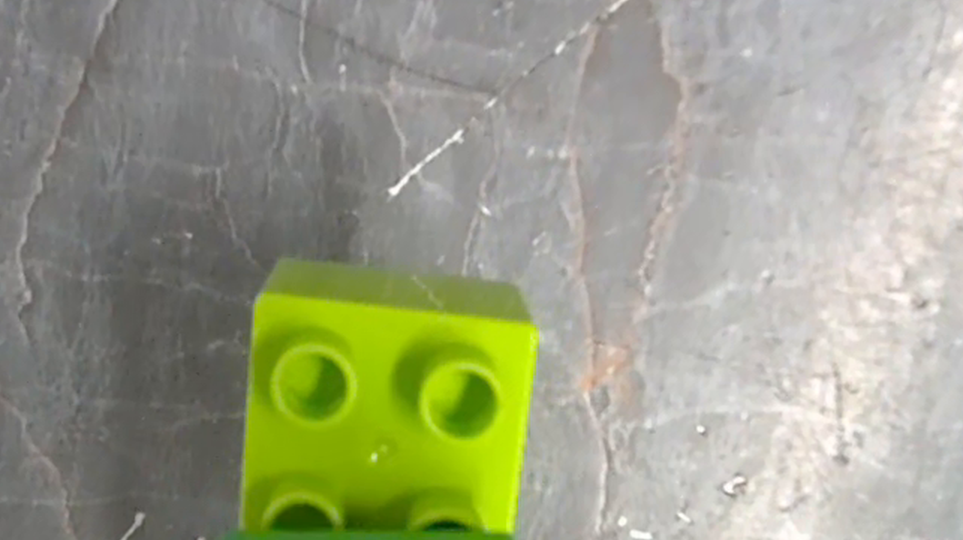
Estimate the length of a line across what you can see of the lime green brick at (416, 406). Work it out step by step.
Physical size ≈ 3.1 cm
Edges: (250, 395), (529, 414)
Size in the image = √((529 - 250)² + (414 - 395)²) = 280 px
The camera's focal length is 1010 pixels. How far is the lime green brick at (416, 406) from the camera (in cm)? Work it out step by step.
Depth = focal length · physical size / size in the image = 1010 · 3.1 / 280 = 11.2 cm
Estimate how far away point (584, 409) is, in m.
0.172
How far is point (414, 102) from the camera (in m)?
0.163
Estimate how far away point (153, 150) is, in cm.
16.7
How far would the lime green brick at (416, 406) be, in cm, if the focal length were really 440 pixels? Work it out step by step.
Depth = focal length · physical size / size in the image = 440 · 3.1 / 280 = 4.9 cm
